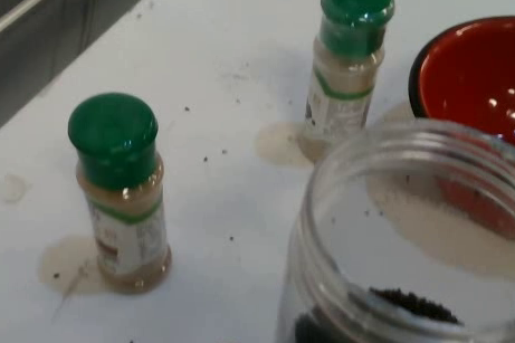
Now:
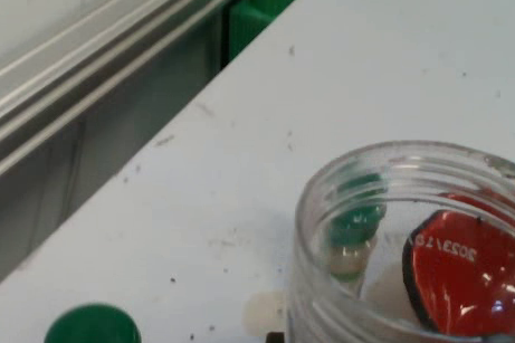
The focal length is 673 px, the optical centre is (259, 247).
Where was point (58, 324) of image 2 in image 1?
[81, 106]
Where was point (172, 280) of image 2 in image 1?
[186, 109]
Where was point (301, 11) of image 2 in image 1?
out of view
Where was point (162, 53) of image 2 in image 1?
out of view
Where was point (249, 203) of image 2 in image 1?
[262, 41]
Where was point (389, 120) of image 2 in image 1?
out of view
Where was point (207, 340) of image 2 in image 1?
[220, 164]
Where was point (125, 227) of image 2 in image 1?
[140, 60]
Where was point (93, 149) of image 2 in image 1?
[107, 8]
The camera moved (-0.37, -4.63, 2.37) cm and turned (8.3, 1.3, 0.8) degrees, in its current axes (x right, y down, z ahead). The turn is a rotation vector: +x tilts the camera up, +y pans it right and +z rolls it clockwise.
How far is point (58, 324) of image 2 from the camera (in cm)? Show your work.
Match in image 1: (81, 106)
Lens distortion: small
With the camera's turn undone = (81, 106) rotated by (-8.3, -1.3, -0.8) degrees = (67, 207)
Disparity in y = 207 - 324 = -117 px
Pixels from centre = 207 - 247 = -40 px
Depth = (focal length * move down - pixels from centre * move ahead) / disparity = (673 * (-4.63) - (-40) * 2.37) / (-117) = (-3115.99 - (-94.8)) / (-117) = -3021.19 / (-117) = 25.8 cm
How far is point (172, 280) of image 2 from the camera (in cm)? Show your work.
Match in image 1: (186, 109)
Lens distortion: small
With the camera's turn undone = (186, 109) rotated by (-8.3, -1.3, -0.8) degrees = (171, 209)
Disparity in y = 209 - 280 = -71 px
Pixels from centre = 209 - 247 = -38 px
Depth = (focal length * move down - pixels from centre * move ahead) / disparity = (673 * (-4.63) - (-38) * 2.37) / (-71) = (-3115.99 - (-90.06)) / (-71) = -3025.93 / (-71) = 42.6 cm
